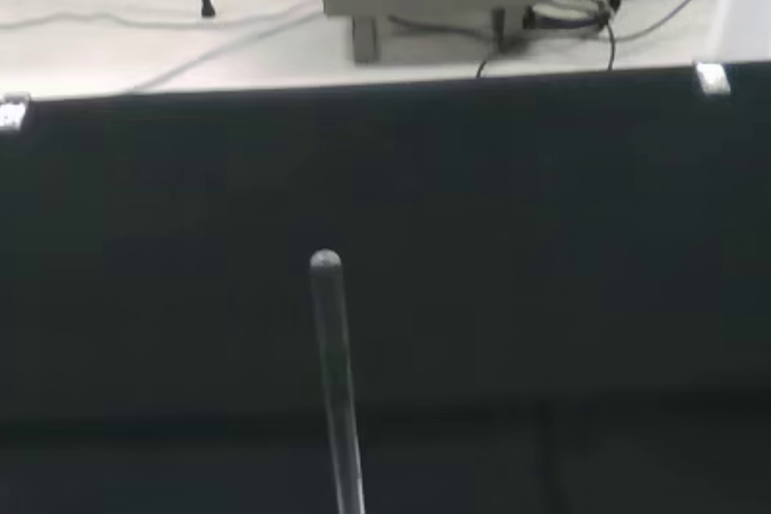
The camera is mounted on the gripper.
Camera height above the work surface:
0.437 m
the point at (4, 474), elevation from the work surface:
0.000 m
